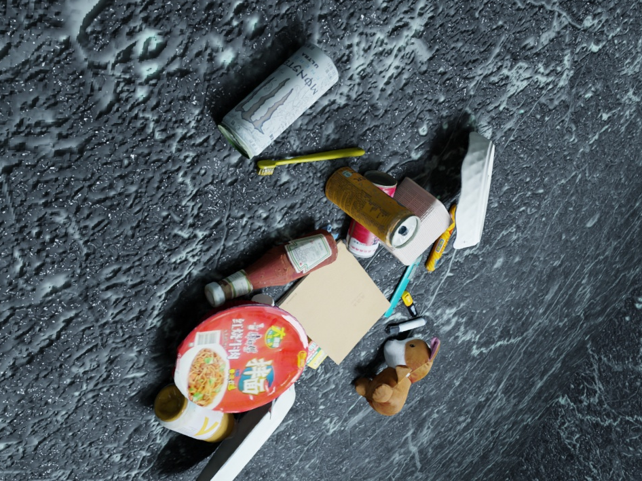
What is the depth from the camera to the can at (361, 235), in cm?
98.6
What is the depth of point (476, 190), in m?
1.061
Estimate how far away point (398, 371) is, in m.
1.284
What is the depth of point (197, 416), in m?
0.938
